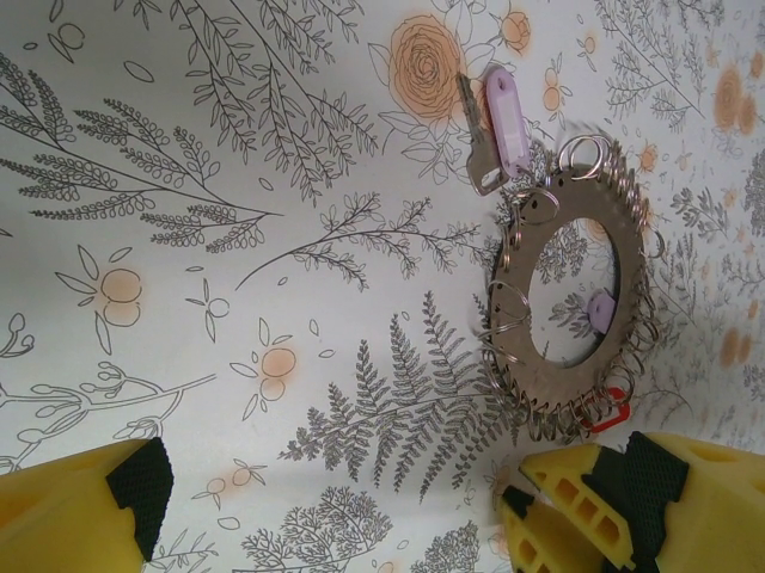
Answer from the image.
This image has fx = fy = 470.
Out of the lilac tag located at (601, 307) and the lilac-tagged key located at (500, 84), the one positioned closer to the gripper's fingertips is the lilac-tagged key.
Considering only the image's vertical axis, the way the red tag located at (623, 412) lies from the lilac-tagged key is down.
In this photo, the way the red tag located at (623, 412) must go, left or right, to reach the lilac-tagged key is left.
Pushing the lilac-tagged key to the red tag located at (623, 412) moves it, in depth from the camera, farther
